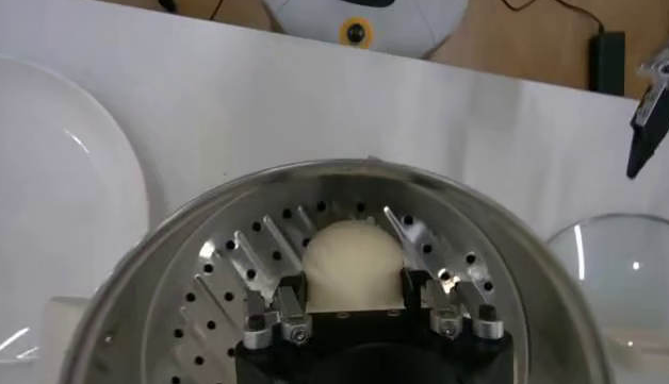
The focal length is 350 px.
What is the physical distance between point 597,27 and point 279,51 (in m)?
1.238

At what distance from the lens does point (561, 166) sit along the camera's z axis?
1.313ft

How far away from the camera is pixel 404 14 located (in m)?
0.861

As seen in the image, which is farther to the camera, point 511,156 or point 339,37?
point 339,37

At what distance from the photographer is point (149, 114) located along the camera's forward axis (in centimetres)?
37.3

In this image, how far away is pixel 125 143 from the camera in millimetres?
360

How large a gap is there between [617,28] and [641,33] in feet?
0.277

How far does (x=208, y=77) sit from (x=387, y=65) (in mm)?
191

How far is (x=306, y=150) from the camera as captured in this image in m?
0.383

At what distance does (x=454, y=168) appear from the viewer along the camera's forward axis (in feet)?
1.277

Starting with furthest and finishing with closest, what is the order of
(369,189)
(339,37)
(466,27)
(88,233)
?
(466,27) > (339,37) > (88,233) > (369,189)

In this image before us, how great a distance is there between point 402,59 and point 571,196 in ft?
0.827

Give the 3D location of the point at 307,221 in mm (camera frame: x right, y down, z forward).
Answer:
(-20, 22, 259)

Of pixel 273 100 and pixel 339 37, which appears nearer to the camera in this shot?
pixel 273 100

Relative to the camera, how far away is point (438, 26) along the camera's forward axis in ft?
2.940

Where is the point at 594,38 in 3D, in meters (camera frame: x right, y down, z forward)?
(0.834, -0.491, 1.116)

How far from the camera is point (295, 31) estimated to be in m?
0.888

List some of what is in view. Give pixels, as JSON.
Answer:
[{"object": "steamed baozi", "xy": [354, 263]}]
